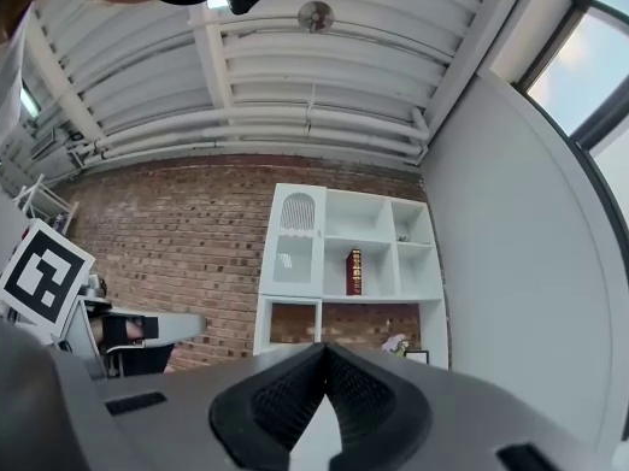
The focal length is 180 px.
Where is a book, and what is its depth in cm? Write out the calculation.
Pixel: (354, 271)
Opposite edges: (354, 248), (354, 295)
Span in the image = 295 − 248 = 47 px
Actual span ≈ 26.1 cm
Depth = focal length × actual span ÷ span in the image = 180 × 26.1 ÷ 47 = 100.0 cm
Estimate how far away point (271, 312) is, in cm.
103.3
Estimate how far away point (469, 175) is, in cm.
102.1
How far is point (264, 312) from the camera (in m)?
0.81
